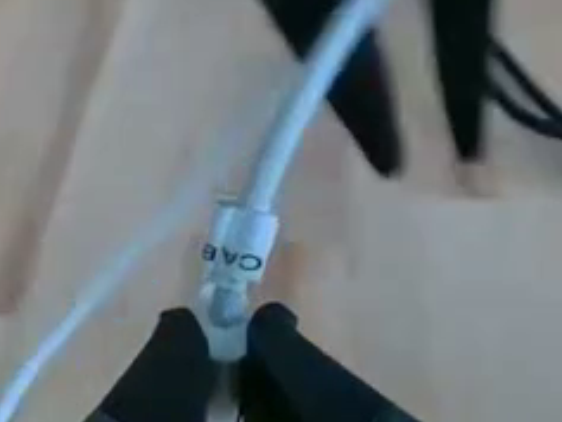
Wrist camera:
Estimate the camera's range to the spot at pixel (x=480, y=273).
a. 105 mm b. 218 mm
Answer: b. 218 mm
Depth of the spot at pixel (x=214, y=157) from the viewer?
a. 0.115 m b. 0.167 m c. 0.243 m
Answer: c. 0.243 m
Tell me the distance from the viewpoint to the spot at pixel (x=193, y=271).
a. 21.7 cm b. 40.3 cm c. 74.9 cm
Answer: a. 21.7 cm
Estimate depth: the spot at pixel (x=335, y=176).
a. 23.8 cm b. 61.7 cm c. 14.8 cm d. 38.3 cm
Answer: a. 23.8 cm
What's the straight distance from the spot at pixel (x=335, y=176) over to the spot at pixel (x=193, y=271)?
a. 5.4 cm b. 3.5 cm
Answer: a. 5.4 cm
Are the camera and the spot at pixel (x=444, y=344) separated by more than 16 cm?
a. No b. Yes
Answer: b. Yes
